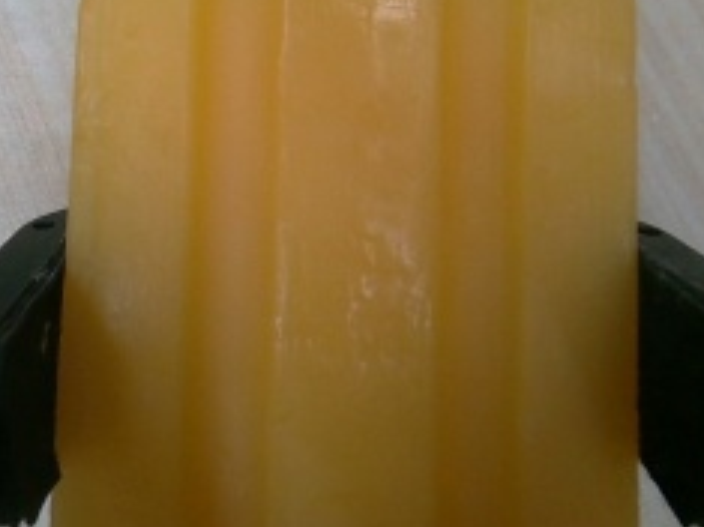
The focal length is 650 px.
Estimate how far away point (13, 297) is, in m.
0.067
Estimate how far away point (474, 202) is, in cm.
6.8
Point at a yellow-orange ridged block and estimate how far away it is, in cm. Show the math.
Pixel: (346, 390)
Edge pixels: (70, 236), (633, 236)
Apparent size = 633 − 70 = 563 px
Real size ≈ 6.2 cm
Depth = focal length × real size / apparent size = 650 × 6.2 / 563 = 7.2 cm
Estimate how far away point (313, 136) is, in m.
0.067
